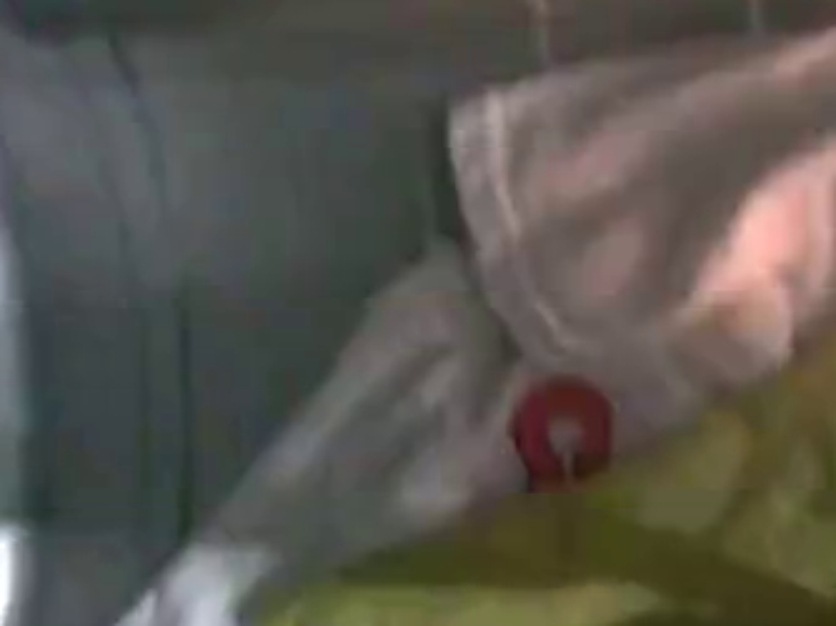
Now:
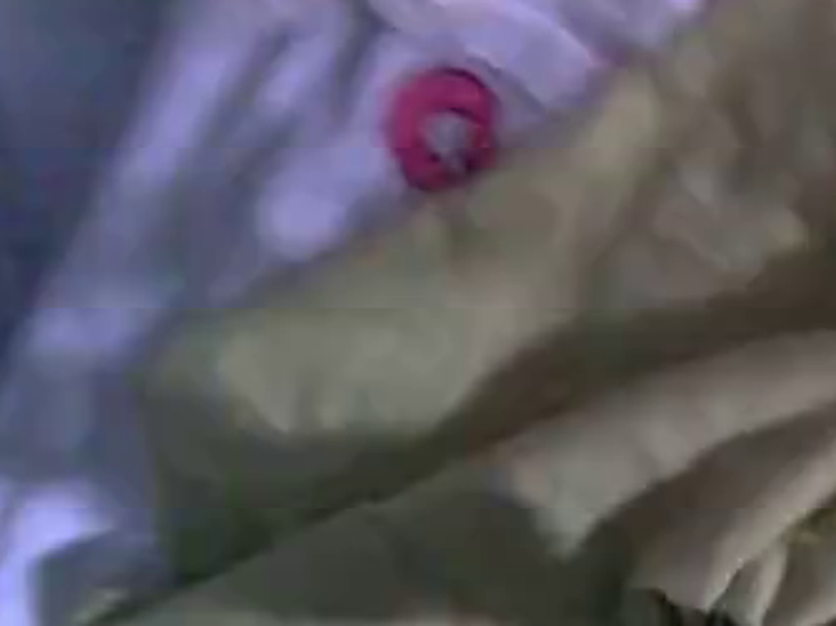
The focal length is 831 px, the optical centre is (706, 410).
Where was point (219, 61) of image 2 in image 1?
[384, 366]
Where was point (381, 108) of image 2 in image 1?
[512, 417]
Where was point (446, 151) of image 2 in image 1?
[565, 455]
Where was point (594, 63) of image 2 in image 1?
[696, 397]
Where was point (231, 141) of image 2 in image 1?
[382, 431]
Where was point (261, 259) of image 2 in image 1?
[391, 531]
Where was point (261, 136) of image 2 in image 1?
[408, 430]
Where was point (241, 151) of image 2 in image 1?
[389, 441]
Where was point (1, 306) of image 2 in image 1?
[156, 546]
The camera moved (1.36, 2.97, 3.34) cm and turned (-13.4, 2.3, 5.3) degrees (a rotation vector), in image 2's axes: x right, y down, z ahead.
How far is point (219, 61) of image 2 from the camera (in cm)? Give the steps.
Same point in image 1: (384, 366)
Lens distortion: small
With the camera's turn undone = (384, 366) rotated by (13.4, -2.3, -5.3) degrees = (320, 197)
Disparity in y = 197 − 61 = 136 px
Pixels from centre = 197 − 410 = -213 px
Depth = (focal length × move down − pixels from centre × move ahead) / disparity = (831 × 2.97 − (-213) × 3.34) / 136 = (2468.07 − (-711.42)) / 136 = 3179.49 / 136 = 23.4 cm
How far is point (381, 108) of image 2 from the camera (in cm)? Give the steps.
Same point in image 1: (512, 417)
Lens distortion: small
With the camera's turn undone = (512, 417) rotated by (13.4, -2.3, -5.3) degrees = (464, 239)
Disparity in y = 239 − 108 = 131 px
Pixels from centre = 239 − 410 = -171 px
Depth = (focal length × move down − pixels from centre × move ahead) / disparity = (831 × 2.97 − (-171) × 3.34) / 131 = (2468.07 − (-571.14)) / 131 = 3039.21 / 131 = 23.2 cm
